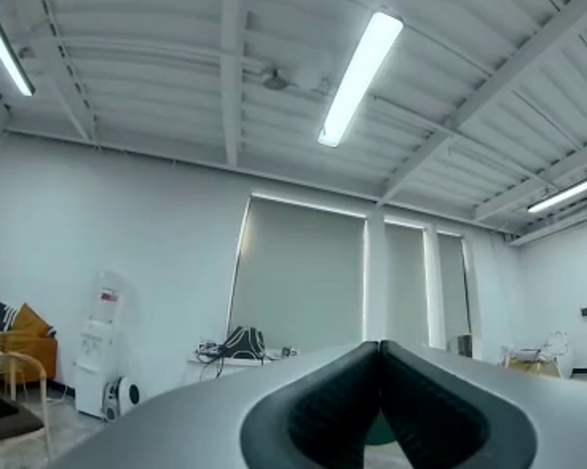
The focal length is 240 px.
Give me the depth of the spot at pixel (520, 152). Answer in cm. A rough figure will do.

243 cm.

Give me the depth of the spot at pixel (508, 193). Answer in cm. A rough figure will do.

329 cm.

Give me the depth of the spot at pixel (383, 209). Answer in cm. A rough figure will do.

442 cm.

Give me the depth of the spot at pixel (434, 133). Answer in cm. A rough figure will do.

262 cm.

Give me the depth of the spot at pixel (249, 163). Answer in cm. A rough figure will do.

385 cm.

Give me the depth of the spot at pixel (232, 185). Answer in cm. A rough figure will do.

414 cm.

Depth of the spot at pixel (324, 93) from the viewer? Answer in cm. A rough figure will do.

250 cm.

